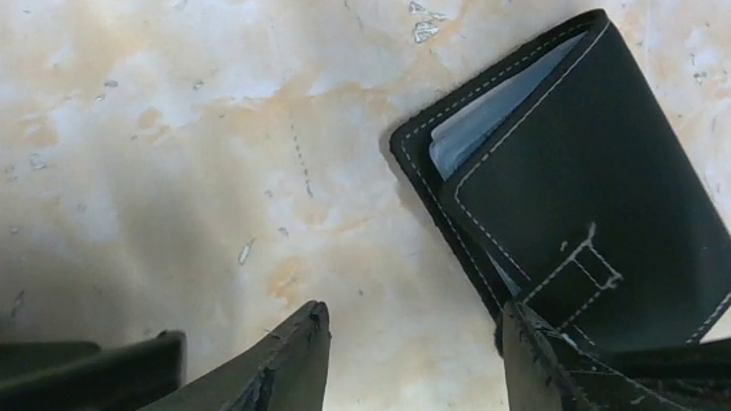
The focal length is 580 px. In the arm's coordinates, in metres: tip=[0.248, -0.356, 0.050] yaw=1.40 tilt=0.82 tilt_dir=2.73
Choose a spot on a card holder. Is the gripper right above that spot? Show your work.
Card holder: pixel (544, 163)
Going straight down, the gripper lands at: (385, 295)
Offset right in the image: about 0.045 m
Offset up in the image: about 0.041 m
Image right, in the arm's axes = (cos(yaw), sin(yaw)) = (cos(1.40), sin(1.40)) = (0.170, 0.985)
Image up, in the arm's axes = (-sin(yaw), cos(yaw)) = (-0.985, 0.170)
Move = offset right * image right + offset up * image up = 0.045 * (0.170, 0.985) + 0.041 * (-0.985, 0.170) = (-0.033, 0.051) m
New position = tip + move = (0.248, -0.356) + (-0.033, 0.051) = (0.215, -0.305) m
Distance to move = sqrt((-0.033)^2 + 0.051^2) = 0.061 m
Lined up (within 0.02 m)? 0.061 >= 0.02, so no
